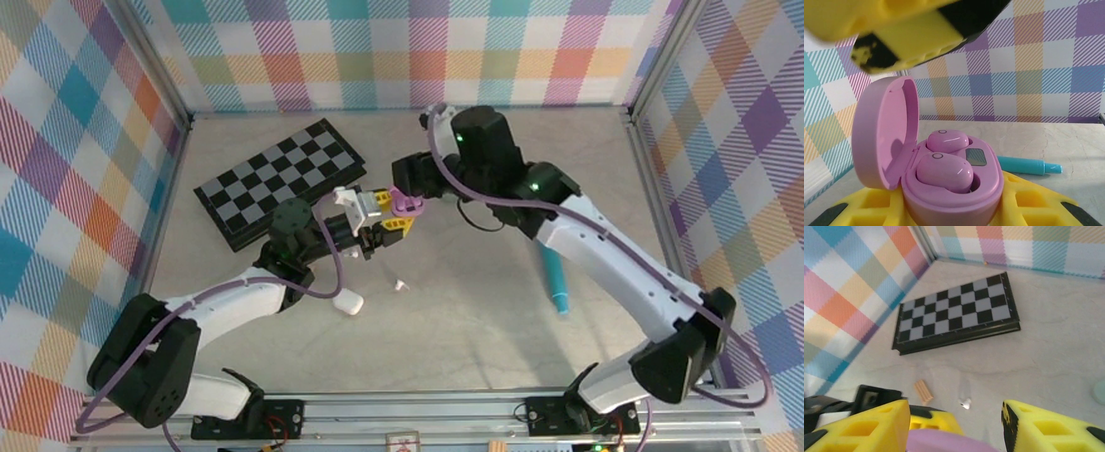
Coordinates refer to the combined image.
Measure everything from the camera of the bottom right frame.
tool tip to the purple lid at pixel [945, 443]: 2.5cm
